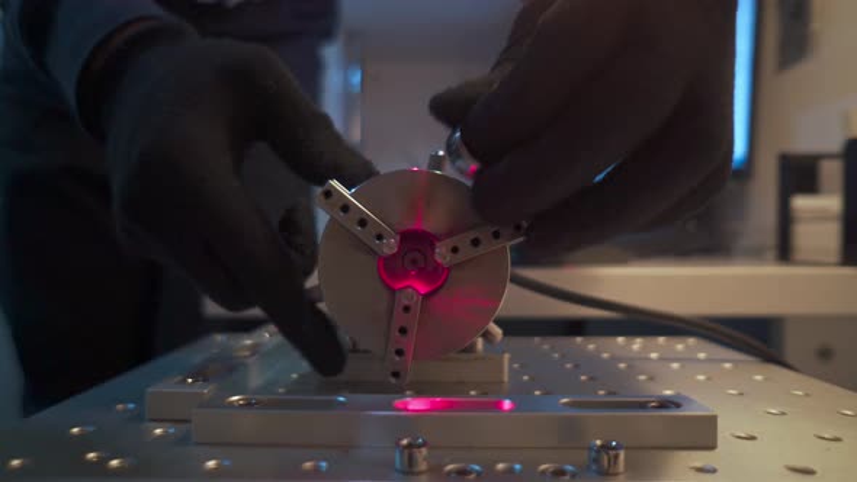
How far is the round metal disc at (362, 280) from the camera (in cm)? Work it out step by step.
Edge pixels: (317, 264), (509, 264)
Physical span ≈ 11.9 cm
Apparent span = 509 - 317 = 192 px
Focal length ≈ 570 px
Distance = focal length * physical span / apparent span = 570 * 11.9 / 192 = 35.3 cm
